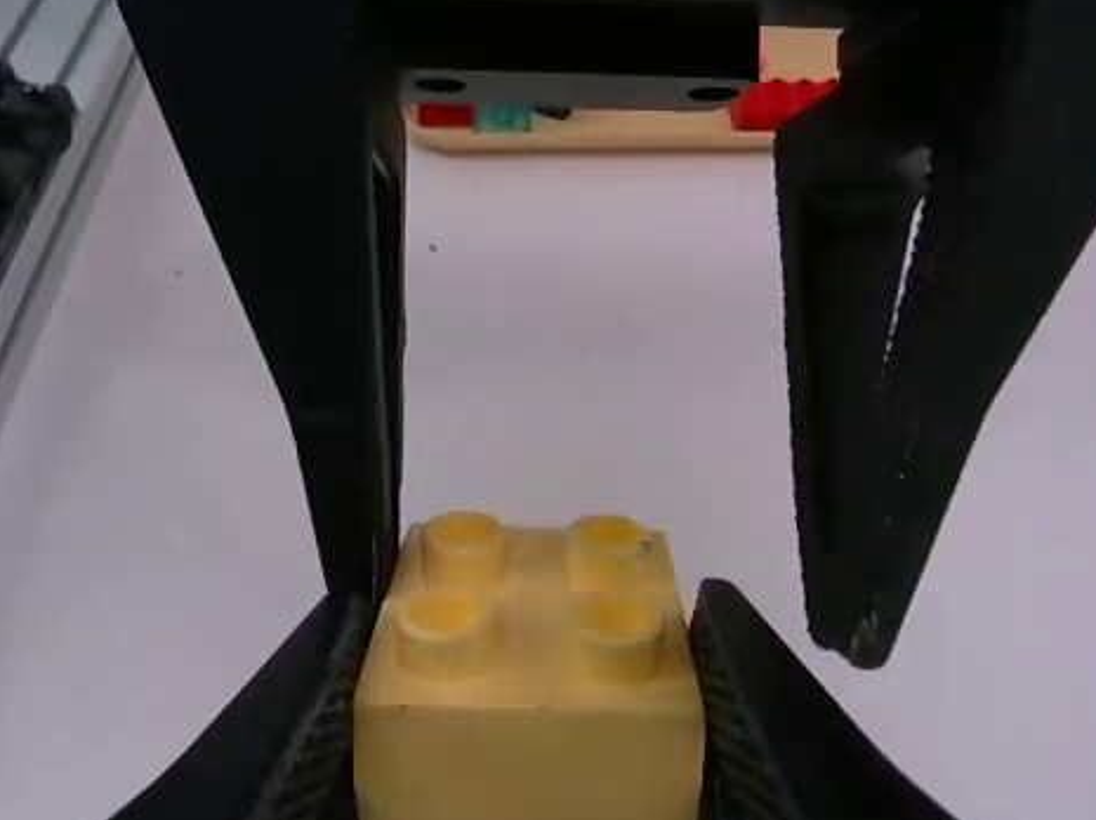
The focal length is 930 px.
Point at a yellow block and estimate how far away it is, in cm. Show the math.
Position in the image: (526, 696)
Edge pixels: (359, 683), (694, 683)
Size in the image = 694 − 359 = 335 px
True size ≈ 3.0 cm
Depth = focal length × true size / size in the image = 930 × 3.0 / 335 = 8.3 cm
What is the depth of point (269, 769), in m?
0.064
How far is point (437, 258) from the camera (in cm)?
45.8
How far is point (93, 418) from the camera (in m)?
0.388
